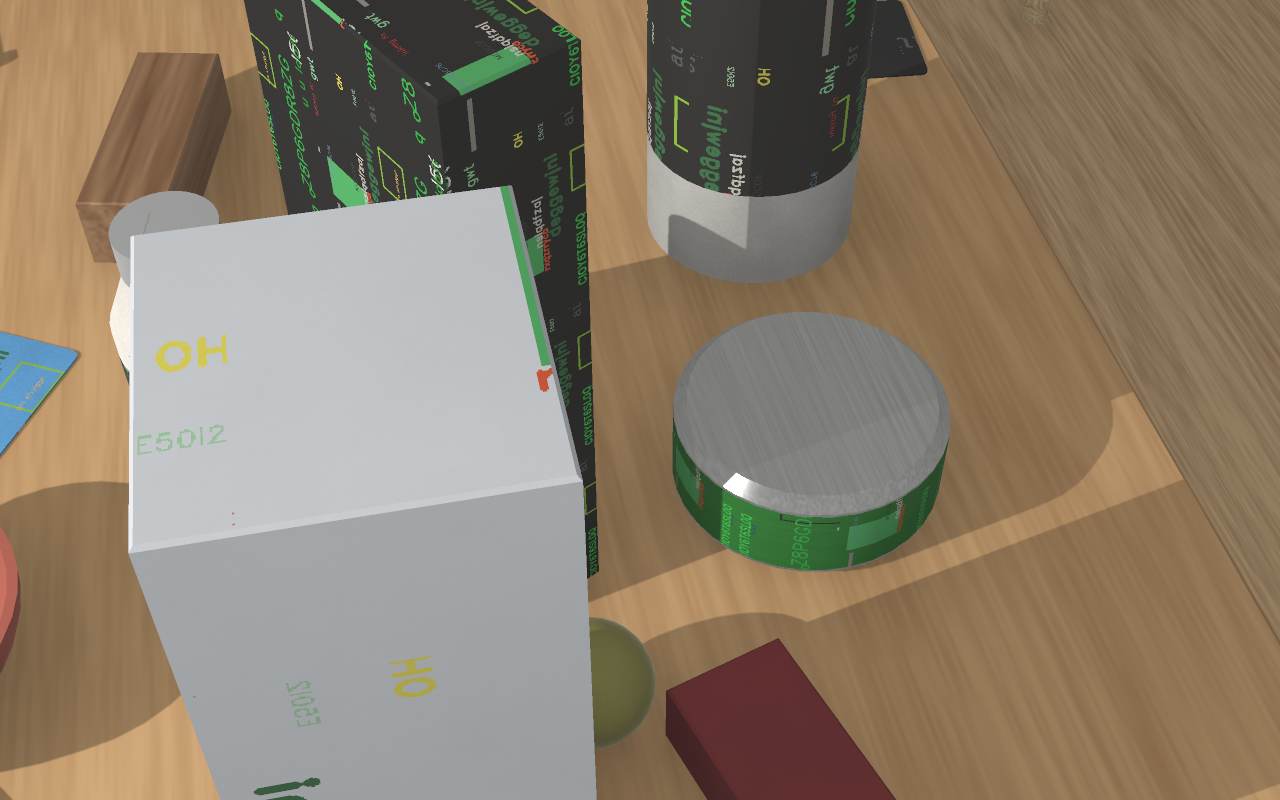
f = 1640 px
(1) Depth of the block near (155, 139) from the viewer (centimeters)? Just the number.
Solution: 60.1
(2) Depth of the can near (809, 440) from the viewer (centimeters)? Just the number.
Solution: 49.1
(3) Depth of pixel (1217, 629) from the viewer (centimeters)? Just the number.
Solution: 48.6
